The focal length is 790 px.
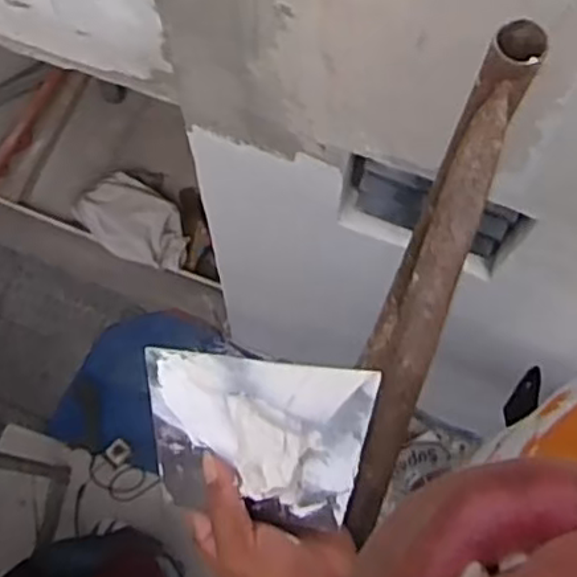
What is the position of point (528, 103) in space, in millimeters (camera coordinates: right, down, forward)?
(321, -247, 1055)

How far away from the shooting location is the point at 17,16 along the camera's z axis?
1477mm

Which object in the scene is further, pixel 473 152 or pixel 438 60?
pixel 438 60

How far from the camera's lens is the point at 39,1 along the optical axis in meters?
1.376

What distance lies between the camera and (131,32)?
1.327 metres

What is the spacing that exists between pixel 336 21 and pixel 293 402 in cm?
71.9

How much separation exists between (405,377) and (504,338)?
1.336 metres

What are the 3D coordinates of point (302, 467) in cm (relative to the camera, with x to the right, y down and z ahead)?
(0.8, 10.9, 48.5)

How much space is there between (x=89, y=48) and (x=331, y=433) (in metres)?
1.186

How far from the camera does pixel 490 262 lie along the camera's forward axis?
5.864ft

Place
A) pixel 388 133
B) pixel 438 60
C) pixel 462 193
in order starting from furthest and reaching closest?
pixel 388 133, pixel 438 60, pixel 462 193

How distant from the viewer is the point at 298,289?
2418mm

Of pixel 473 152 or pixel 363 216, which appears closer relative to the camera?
pixel 473 152

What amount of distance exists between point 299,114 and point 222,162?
0.876 meters

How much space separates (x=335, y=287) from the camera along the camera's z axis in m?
2.374

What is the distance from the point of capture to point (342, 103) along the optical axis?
4.250 ft

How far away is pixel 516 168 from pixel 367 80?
10.82 inches

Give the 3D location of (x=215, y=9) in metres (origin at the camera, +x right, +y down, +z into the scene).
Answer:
(-0.110, -0.418, 1.169)

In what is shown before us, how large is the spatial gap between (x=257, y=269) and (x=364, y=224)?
26.70 inches

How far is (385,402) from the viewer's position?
1.820ft

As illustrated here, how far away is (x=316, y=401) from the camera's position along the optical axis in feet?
1.602

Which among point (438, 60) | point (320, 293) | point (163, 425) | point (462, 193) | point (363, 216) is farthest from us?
point (320, 293)

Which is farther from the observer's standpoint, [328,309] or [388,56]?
[328,309]
